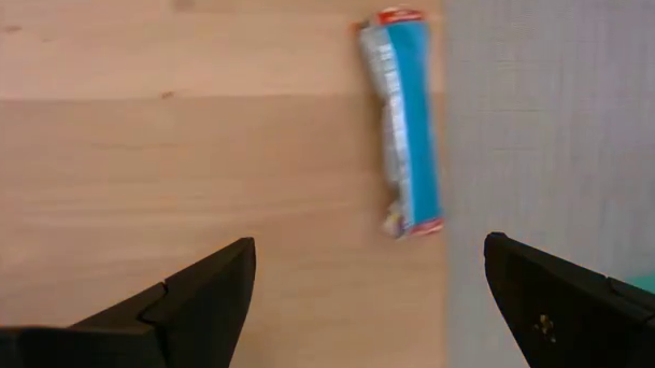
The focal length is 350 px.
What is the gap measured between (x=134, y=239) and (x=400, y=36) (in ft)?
0.636

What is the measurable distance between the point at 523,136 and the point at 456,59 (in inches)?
2.64

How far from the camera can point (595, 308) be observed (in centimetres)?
6.5

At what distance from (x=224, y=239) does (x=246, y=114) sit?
0.251 ft

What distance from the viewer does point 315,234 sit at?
218 millimetres

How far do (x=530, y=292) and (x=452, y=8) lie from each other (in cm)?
18.6

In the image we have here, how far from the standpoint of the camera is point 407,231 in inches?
7.94

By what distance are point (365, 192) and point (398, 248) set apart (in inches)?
1.70

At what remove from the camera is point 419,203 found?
197mm

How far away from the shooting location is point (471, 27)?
0.212 m

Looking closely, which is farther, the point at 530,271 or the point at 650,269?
the point at 650,269

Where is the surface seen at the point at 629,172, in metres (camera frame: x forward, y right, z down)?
(0.234, 0.210, -0.008)

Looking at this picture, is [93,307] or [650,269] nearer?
[93,307]

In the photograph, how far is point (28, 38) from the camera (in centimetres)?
18.9

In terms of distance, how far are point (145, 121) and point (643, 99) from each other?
32.0cm

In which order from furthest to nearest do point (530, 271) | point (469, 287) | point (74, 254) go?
point (469, 287) → point (74, 254) → point (530, 271)

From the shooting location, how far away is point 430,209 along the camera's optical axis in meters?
0.202

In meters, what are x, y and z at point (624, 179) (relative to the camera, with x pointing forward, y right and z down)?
(0.234, 0.206, -0.003)

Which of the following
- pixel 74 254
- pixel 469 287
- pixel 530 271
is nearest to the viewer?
pixel 530 271

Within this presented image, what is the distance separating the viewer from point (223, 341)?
0.275ft

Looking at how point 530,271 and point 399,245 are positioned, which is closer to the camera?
point 530,271

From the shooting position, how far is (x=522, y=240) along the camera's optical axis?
232mm

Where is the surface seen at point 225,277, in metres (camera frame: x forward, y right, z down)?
(0.084, -0.024, 0.022)
